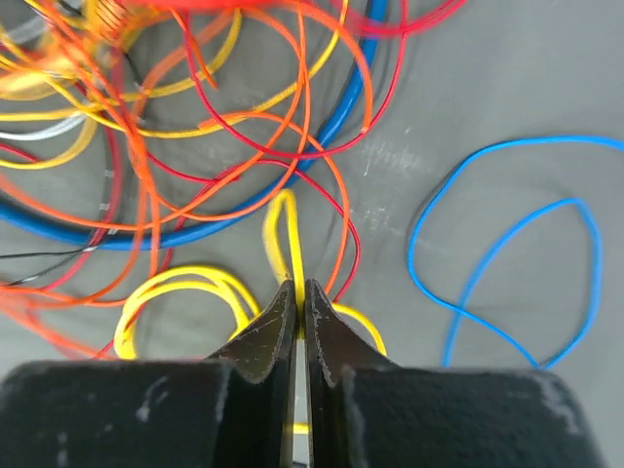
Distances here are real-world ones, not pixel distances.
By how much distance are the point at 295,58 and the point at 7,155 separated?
12.7 cm

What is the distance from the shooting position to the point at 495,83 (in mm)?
157

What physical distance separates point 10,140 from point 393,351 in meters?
0.199

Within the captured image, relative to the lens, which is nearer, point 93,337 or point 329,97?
point 329,97

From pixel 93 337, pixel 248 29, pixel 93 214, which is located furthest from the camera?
pixel 93 337

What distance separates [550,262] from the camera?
0.184 metres

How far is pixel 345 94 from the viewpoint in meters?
0.153

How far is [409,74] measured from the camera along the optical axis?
0.508 ft

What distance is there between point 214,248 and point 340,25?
107 millimetres

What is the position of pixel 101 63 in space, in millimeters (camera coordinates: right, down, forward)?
(-78, -65, 141)

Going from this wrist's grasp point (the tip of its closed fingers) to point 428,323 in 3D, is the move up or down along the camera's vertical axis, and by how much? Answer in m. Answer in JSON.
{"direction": "down", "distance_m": 0.023}

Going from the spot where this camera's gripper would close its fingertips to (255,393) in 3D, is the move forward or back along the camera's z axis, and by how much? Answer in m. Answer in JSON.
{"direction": "back", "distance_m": 0.107}

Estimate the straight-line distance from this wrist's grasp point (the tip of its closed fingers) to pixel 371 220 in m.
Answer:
0.049

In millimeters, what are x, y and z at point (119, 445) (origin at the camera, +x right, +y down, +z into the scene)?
(-15, 16, 29)

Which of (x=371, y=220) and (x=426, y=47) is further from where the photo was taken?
(x=371, y=220)

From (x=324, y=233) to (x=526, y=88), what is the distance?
0.105 metres

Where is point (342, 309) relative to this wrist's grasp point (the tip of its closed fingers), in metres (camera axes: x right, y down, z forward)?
(0.019, 0.015, 0.039)

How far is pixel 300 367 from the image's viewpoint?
93 mm

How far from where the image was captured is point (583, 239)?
0.180 metres

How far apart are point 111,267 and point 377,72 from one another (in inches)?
5.77

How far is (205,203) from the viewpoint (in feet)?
0.551

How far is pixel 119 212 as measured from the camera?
168 millimetres

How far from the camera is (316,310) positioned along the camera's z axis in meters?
0.109

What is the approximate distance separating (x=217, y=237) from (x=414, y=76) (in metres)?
0.109

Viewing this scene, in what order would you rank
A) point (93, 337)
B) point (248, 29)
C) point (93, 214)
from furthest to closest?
point (93, 337), point (93, 214), point (248, 29)

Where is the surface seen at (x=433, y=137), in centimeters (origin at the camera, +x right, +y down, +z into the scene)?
(5.2, -4.3, 16.3)

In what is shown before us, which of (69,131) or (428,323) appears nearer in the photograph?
(69,131)
